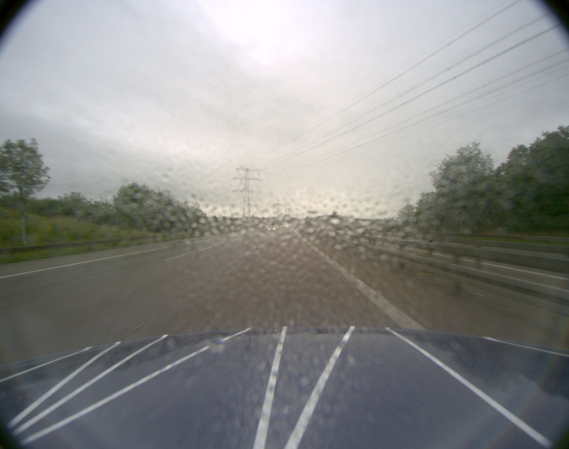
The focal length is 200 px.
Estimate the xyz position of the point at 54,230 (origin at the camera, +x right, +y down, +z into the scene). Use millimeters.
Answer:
(-18797, 298, 16257)

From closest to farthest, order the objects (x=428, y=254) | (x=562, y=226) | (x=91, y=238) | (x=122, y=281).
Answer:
1. (x=428, y=254)
2. (x=122, y=281)
3. (x=91, y=238)
4. (x=562, y=226)

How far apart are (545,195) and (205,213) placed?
52.7 meters

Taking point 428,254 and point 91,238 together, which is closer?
point 428,254

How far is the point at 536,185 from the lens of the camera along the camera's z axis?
827 inches

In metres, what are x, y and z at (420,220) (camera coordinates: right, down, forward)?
(25.59, -1.20, 37.93)

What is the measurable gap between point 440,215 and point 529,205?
445 inches

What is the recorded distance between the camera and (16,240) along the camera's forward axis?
13.5 metres

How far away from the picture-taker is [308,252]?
1170cm

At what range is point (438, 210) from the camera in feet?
114

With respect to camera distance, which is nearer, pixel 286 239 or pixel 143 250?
pixel 143 250

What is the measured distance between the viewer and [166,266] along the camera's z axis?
28.7 ft

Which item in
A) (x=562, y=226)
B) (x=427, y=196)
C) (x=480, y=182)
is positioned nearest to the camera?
(x=562, y=226)

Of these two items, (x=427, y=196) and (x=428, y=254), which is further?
(x=427, y=196)

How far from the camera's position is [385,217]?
51.6m

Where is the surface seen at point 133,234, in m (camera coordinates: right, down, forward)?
(-17.86, 0.85, 23.45)

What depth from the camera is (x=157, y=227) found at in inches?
1386

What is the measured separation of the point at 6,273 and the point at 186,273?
26.3 ft

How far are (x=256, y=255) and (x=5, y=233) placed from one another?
684 inches

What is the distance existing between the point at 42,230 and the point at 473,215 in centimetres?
4983

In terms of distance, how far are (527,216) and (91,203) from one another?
177 ft

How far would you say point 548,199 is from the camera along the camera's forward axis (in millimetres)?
21206

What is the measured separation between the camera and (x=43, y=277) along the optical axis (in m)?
7.52
